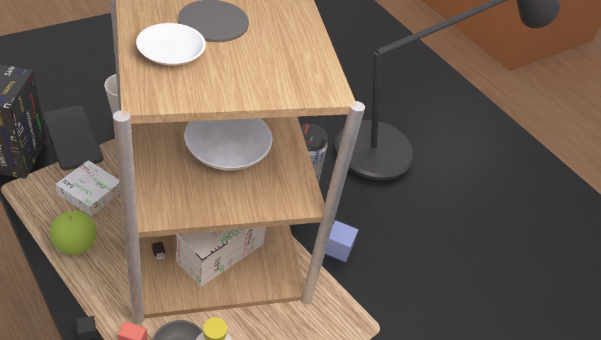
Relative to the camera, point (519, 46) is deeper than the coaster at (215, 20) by 185.0 centimetres.
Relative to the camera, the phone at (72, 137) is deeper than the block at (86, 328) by 27.5 centimetres.
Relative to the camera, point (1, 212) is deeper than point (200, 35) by 112.4 centimetres.
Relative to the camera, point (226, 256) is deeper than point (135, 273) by 14.1 centimetres.
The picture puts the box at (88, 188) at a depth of 109.7 centimetres.
